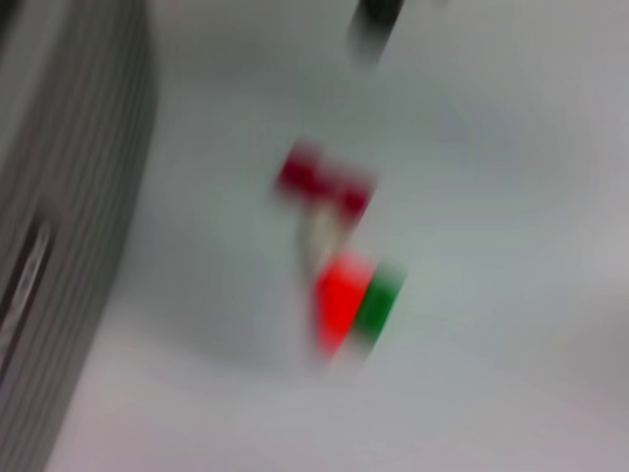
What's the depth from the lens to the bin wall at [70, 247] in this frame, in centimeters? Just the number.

22.1

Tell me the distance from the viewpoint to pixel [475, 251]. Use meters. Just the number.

0.342

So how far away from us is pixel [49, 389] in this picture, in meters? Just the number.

0.232

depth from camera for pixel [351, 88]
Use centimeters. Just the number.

37.8

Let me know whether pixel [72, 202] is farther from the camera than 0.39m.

No.

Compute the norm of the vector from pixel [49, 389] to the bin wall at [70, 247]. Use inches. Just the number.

2.3

